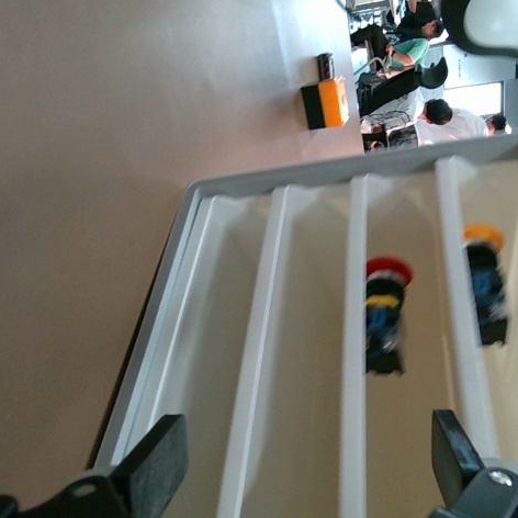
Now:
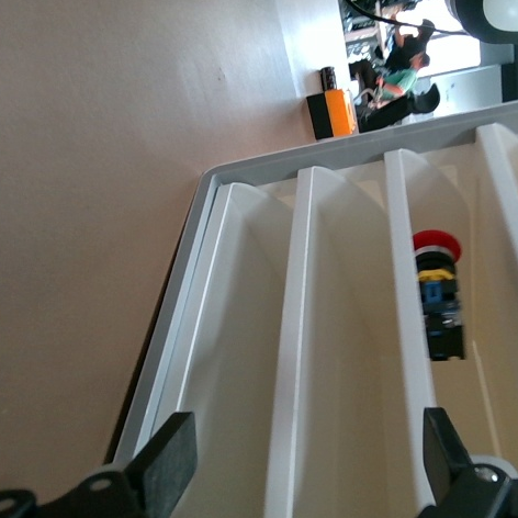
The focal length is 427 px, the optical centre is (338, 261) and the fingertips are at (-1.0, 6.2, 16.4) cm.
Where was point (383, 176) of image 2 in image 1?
[349, 201]
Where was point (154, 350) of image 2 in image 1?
[136, 357]
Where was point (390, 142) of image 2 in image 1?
[358, 167]
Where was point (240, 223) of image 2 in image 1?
[221, 232]
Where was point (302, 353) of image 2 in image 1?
[262, 365]
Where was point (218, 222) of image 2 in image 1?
[200, 232]
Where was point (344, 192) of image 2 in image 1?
[316, 209]
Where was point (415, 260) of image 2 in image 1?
[365, 286]
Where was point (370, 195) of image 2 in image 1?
[341, 211]
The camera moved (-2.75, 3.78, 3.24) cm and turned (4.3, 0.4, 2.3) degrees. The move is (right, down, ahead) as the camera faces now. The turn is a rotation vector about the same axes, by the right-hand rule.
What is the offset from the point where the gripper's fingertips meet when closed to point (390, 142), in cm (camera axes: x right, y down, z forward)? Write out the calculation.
Match in image 1: (358, 167)
Lens distortion: small
With the camera's turn undone = (358, 167) rotated by (-4.3, -0.4, -2.3) degrees = (352, 199)
Disparity in y = 199 - 142 = 57 px
Pixels from centre = 199 - 261 = -62 px
Depth = (focal length * move down - pixels from centre * move ahead) / disparity = (427 * 3.78 - (-62) * 3.24) / 57 = (1614.06 - (-200.88)) / 57 = 1814.94 / 57 = 31.8 cm
Right of the camera = (x - centre x) * depth / focal length = (390 - 338) * 31.8 / 427 = 3.9 cm
Down from the camera = (y - centre y) * depth / focal length = (142 - 261) * 31.8 / 427 = -8.9 cm
From the fingertips = (right, down, depth) - fingertips = (3.9, -8.9, 31.8) - (-1.0, 6.2, 16.4) = (4.9, -15.1, 15.4) cm
If I closed now, would that point be between the fingertips? no
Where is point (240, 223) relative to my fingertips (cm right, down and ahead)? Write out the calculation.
Match in image 1: (221, 232)
Lens distortion: small
With the camera's turn undone = (221, 232) rotated by (-4.3, -0.4, -2.3) degrees = (218, 269)
Disparity in y = 269 - 223 = 46 px
Pixels from centre = 269 - 261 = 8 px
Depth = (focal length * move down - pixels from centre * move ahead) / disparity = (427 * 3.78 - 8 * 3.24) / 46 = (1614.06 - 25.92) / 46 = 1588.14 / 46 = 34.5 cm
Right of the camera = (x - centre x) * depth / focal length = (240 - 338) * 34.5 / 427 = -7.9 cm
Down from the camera = (y - centre y) * depth / focal length = (223 - 261) * 34.5 / 427 = -3.1 cm
From the fingertips = (right, down, depth) - fingertips = (-7.9, -3.1, 34.5) - (-1.0, 6.2, 16.4) = (-6.9, -9.3, 18.1) cm
If I closed now, would that point be between the fingertips? no
